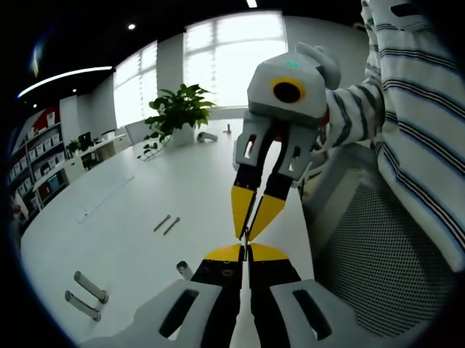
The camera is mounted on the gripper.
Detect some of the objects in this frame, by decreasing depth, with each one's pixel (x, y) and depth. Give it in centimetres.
white cabinet: [121, 143], 226.6 cm
gray mesh chair: [136, 131], 109.4 cm
green potted plant: [179, 112], 72.4 cm

